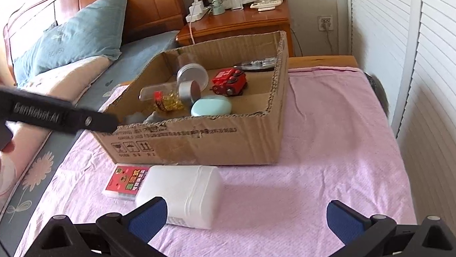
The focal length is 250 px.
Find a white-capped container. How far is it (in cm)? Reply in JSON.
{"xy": [190, 190], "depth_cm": 23.7}
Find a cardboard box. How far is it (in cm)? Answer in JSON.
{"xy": [247, 136], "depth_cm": 25.5}
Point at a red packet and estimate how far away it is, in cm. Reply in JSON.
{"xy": [123, 184], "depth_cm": 30.3}
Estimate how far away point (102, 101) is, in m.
0.721
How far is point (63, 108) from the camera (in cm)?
12.4
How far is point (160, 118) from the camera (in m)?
0.319
